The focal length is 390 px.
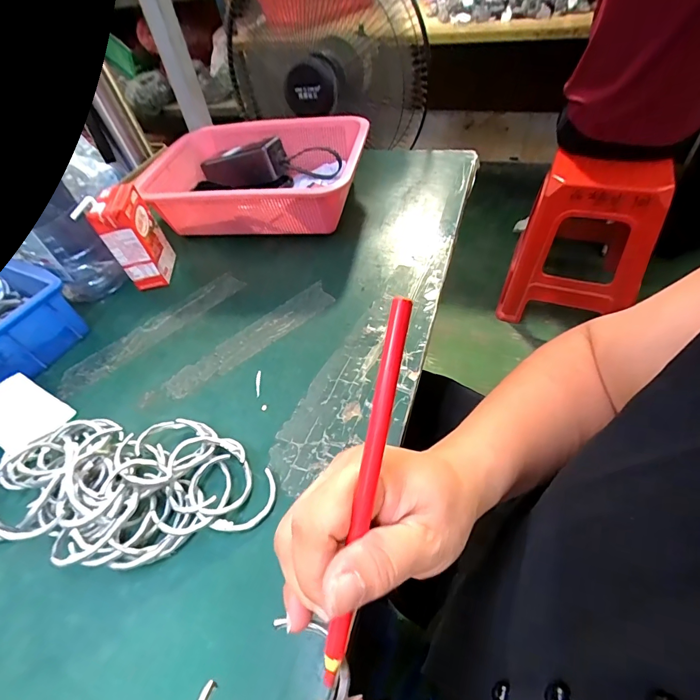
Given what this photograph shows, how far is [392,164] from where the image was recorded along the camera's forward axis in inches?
24.87

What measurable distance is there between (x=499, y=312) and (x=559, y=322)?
203mm

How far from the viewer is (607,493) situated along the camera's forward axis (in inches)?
7.15

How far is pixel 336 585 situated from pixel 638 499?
13.0cm

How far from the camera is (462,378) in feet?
4.263

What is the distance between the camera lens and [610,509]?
0.576 feet

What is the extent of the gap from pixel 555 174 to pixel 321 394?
999mm

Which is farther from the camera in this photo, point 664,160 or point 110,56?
point 110,56

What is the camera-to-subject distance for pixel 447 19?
978 millimetres

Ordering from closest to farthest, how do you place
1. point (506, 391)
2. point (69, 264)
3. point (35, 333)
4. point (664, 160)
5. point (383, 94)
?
point (506, 391), point (35, 333), point (69, 264), point (383, 94), point (664, 160)

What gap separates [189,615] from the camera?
0.868ft

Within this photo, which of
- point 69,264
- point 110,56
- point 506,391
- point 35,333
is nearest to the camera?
point 506,391

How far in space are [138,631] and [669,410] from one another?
0.340 metres

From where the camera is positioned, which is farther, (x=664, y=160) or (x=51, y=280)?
(x=664, y=160)

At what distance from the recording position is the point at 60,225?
467mm

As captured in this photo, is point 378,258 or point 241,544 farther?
point 378,258

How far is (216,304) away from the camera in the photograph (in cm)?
47.1

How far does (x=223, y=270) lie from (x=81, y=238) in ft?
0.564

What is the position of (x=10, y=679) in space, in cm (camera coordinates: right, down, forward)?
(-22.0, 21.3, 25.3)

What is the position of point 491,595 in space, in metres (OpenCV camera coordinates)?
(0.086, 0.148, 0.236)

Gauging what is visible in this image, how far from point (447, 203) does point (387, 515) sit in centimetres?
48.0

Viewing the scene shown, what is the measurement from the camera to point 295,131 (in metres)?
0.590

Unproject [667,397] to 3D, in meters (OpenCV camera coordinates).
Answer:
(0.151, 0.023, 0.186)
